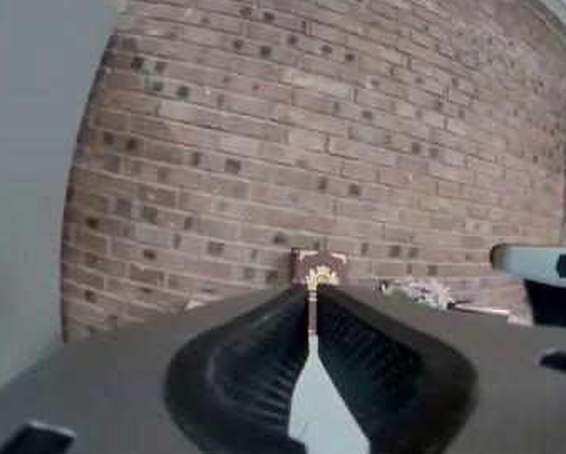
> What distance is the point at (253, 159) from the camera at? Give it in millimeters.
It's 680 mm away.
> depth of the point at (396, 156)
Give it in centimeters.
73.0 cm.
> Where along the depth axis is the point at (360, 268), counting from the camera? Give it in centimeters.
79.1 cm from the camera.
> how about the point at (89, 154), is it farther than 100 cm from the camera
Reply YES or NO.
NO
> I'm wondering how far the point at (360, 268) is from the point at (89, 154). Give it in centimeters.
I'd say 88.0 cm.
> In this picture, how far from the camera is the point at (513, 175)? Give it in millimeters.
Somewhere near 820 mm.
